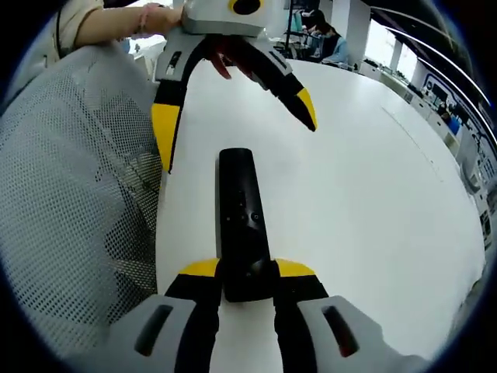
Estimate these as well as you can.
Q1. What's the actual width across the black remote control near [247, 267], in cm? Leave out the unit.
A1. 3.6

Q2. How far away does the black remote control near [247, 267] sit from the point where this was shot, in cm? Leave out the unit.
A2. 10.8

